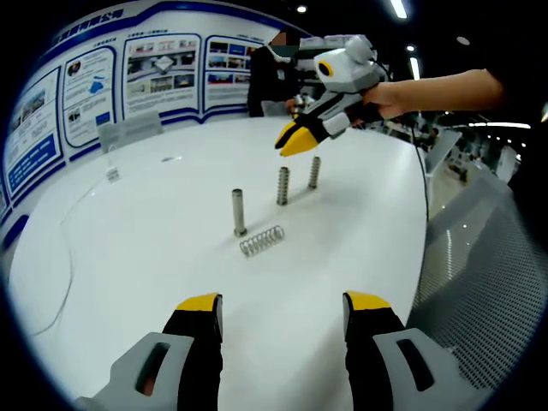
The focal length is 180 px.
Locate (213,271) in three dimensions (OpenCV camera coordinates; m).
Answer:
(-0.067, 0.063, 0.170)

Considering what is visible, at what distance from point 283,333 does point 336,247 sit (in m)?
0.122

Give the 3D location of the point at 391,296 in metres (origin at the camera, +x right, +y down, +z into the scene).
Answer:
(0.118, 0.092, 0.149)

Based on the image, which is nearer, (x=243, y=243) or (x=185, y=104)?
(x=243, y=243)

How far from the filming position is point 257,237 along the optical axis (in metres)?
0.201

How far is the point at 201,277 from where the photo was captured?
0.527 ft

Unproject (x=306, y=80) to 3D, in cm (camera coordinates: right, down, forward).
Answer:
(36.4, -176.5, 201.5)

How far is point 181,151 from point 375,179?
1.865ft

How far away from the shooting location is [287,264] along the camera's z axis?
185 mm

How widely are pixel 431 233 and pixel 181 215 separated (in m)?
0.426

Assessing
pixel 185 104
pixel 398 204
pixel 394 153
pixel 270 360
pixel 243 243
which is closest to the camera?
pixel 270 360

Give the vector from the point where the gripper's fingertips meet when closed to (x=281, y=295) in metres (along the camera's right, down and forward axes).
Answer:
(-0.002, 0.021, 0.038)

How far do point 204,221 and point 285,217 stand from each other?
113 mm

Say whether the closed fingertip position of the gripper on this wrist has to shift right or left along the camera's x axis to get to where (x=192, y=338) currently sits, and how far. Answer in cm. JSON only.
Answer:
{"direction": "left", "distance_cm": 3.9}

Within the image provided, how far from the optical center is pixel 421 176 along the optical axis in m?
0.478

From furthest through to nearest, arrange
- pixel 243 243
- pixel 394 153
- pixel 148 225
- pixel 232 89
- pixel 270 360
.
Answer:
1. pixel 232 89
2. pixel 394 153
3. pixel 148 225
4. pixel 243 243
5. pixel 270 360

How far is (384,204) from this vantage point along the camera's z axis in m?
0.302

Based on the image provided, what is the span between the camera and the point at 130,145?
66.9 cm

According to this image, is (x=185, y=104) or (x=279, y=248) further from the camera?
(x=185, y=104)

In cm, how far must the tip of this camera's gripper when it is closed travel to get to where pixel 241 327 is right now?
5.3

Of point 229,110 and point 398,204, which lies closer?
point 398,204

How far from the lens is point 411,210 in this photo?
29.2 centimetres

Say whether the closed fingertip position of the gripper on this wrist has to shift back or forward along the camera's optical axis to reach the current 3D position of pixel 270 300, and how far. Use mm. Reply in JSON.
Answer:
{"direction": "forward", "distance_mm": 33}

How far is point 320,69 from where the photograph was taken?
0.624 ft

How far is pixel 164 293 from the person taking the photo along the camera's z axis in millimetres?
138

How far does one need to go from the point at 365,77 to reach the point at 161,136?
954 mm
